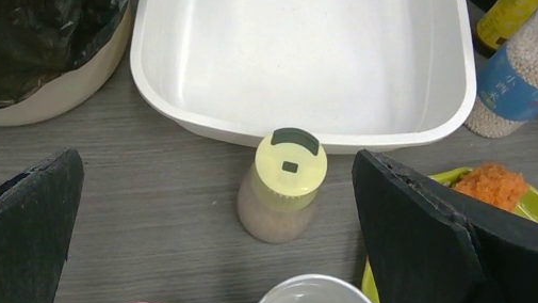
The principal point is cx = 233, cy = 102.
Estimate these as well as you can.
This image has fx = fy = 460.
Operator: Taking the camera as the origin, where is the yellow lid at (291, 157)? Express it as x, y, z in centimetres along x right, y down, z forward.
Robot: (3.7, 3.5, 29.5)
